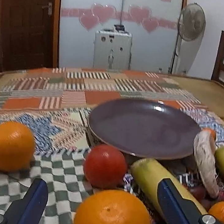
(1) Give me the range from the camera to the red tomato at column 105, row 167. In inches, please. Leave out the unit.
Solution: 8
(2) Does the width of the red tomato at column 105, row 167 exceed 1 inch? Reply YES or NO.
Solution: YES
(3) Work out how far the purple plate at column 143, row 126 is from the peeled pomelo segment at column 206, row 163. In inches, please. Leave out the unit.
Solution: 6
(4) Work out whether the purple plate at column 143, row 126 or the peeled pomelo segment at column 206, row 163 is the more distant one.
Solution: purple plate
